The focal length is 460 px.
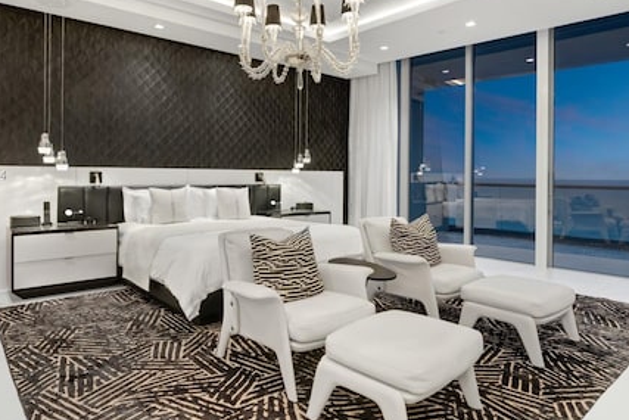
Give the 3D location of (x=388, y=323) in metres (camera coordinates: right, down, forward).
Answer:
(0.37, 0.58, 2.45)

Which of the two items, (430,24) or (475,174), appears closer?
(430,24)

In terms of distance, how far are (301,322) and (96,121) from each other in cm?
380

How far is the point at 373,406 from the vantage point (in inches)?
97.3

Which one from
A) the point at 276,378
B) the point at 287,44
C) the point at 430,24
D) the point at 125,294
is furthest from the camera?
the point at 430,24

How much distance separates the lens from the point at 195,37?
214 inches

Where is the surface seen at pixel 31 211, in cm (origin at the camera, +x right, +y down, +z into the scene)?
(-294, 1, 463)

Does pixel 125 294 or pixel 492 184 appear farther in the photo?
pixel 492 184

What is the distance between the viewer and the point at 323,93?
7621 millimetres

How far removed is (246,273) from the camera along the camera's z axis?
3223mm

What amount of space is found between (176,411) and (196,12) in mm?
4205

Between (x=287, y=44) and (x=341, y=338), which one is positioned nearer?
(x=341, y=338)

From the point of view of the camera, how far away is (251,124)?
660 cm

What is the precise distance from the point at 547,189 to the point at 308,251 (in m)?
4.10

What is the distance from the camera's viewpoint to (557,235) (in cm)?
614

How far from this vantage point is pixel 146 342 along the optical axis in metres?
3.29

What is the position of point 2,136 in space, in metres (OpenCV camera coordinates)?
(-3.14, -0.74, 4.41)

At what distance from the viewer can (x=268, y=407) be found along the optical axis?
96.2 inches

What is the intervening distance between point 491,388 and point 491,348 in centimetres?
63

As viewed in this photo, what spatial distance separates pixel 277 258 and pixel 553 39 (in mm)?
4889

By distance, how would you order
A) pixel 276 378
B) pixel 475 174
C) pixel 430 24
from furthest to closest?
pixel 475 174 → pixel 430 24 → pixel 276 378

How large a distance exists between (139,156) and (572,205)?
5.73 meters

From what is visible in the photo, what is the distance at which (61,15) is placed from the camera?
4626 mm
